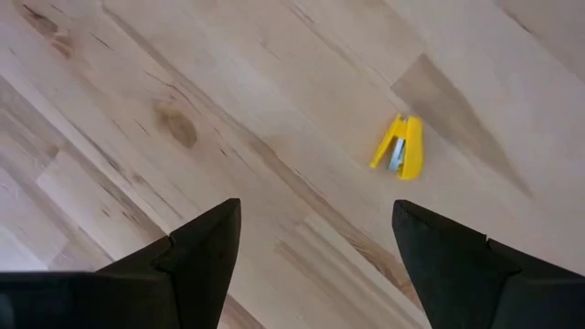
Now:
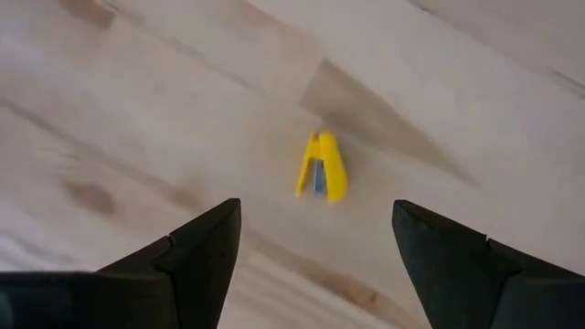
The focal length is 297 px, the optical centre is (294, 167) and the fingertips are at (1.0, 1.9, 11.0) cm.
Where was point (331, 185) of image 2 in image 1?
[406, 165]
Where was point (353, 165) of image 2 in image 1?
[428, 153]
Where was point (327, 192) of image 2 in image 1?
[402, 170]
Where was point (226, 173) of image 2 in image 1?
[309, 133]
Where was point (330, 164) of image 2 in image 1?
[410, 146]
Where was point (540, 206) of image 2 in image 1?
out of view
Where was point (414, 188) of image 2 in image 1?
[477, 188]
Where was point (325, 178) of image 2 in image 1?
[403, 157]
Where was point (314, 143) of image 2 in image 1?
[401, 123]
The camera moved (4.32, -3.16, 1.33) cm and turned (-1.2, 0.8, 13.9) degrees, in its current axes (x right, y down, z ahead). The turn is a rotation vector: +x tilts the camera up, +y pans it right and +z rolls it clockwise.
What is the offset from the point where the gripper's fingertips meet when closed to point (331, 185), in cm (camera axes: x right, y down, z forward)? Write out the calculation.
Match in image 1: (406, 165)
Lens distortion: small
Without the rotation = (406, 165) rotated by (1.2, -0.8, -13.9) degrees = (397, 133)
Parallax in x = 397 − 331 = 66 px
Pixels from centre = 397 − 294 = 103 px
Depth = (focal length × move right − pixels from centre × move ahead) / parallax = (297 × 4.32 − 103 × 1.33) / 66 = (1283.04 − 136.99) / 66 = 1146.05 / 66 = 17.4 cm
Right of the camera = (x − centre x) × depth / focal length = (331 − 294) × 17.4 / 297 = 2.2 cm
Down from the camera = (y − centre y) × depth / focal length = (185 − 167) × 17.4 / 297 = 1.1 cm
Offset = (right, down, depth) − fingertips = (2.2, 1.1, 17.4) − (1.0, 1.9, 11.0) = (1.2, -0.8, 6.4) cm
Would the fingertips close on that exact spot? no
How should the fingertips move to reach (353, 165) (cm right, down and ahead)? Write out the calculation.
Match in image 1: (428, 153)
Lens distortion: small
Without the rotation = (428, 153) rotated by (1.2, -0.8, -13.9) degrees = (415, 116)
Parallax in x = 415 − 353 = 62 px
Pixels from centre = 415 − 294 = 121 px
Depth = (focal length × move right − pixels from centre × move ahead) / parallax = (297 × 4.32 − 121 × 1.33) / 62 = (1283.04 − 160.93) / 62 = 1122.11 / 62 = 18.1 cm
Right of the camera = (x − centre x) × depth / focal length = (353 − 294) × 18.1 / 297 = 3.6 cm
Down from the camera = (y − centre y) × depth / focal length = (165 − 167) × 18.1 / 297 = -0.1 cm
Offset = (right, down, depth) − fingertips = (3.6, -0.1, 18.1) − (1.0, 1.9, 11.0) = (2.6, -2.0, 7.1) cm
Would the fingertips close on that exact spot? no
